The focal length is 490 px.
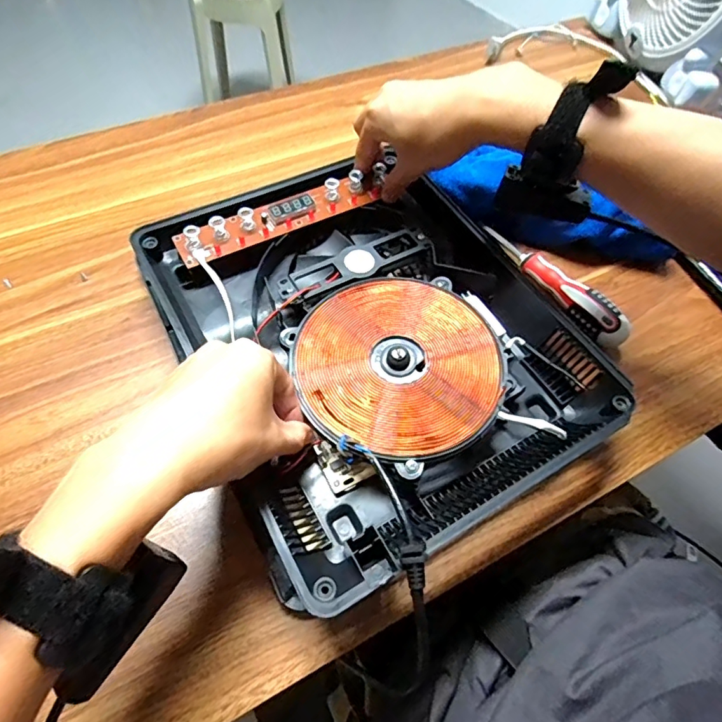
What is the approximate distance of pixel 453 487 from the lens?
0.350m

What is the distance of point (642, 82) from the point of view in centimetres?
68.3

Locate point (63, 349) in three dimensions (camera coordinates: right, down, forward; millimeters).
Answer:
(-254, -9, 417)

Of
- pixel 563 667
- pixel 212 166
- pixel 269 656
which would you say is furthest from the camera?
pixel 212 166

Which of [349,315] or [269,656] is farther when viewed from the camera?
[349,315]

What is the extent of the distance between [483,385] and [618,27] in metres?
0.711

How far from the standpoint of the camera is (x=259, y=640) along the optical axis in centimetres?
31.3

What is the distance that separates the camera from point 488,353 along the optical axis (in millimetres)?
371

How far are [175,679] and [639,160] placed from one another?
429 millimetres

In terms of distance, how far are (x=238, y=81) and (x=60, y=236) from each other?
165.5cm

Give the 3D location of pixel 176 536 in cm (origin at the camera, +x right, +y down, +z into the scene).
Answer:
(-12.8, 12.2, 34.0)

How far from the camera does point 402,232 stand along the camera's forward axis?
44.3 cm

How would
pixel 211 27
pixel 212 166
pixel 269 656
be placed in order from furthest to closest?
pixel 211 27 → pixel 212 166 → pixel 269 656

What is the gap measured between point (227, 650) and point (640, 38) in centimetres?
88.1

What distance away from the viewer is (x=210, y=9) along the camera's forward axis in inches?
62.25

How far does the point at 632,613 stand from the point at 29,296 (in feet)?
1.889

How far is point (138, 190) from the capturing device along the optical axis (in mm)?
522

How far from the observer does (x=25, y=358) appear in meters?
0.410

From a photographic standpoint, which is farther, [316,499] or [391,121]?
[391,121]

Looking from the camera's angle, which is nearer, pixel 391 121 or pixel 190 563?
pixel 190 563

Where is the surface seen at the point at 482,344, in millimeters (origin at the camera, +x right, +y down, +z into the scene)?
(93, -13, 375)

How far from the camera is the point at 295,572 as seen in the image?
280mm

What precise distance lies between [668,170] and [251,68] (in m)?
1.806
